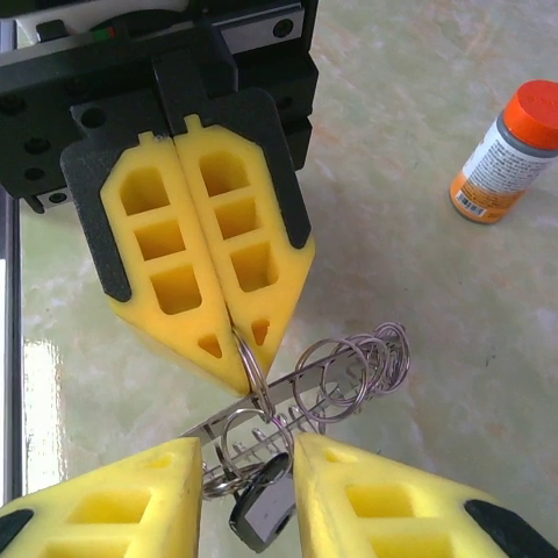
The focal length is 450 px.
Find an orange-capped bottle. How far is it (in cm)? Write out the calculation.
Pixel: (545, 113)
Edges: (490, 128), (540, 172)
Span in pixels = √((540 − 490)² + (172 − 128)²) = 67 px
True span ≈ 4.8 cm
Distance from the camera = focal length × true span / span in pixels = 450 × 4.8 / 67 = 32.2 cm
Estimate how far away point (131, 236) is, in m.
0.10
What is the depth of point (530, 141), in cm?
31.3
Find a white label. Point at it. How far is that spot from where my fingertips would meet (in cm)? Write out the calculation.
Where the fingertips would meet: at (248, 457), depth ≈ 9.3 cm
White label: at (496, 169), depth ≈ 34.3 cm
Ahead = object depth − fingertip depth = 34.3 − 9.3 = 25.0 cm
Right of the fingertips ≈ 19.5 cm
Down from the fingertips ≈ -12.1 cm
Total distance = √(ahead² + right² + down²) = √(25.0² + 19.5² + (-12.1)²) = 33.9 cm
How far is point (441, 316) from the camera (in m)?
0.35
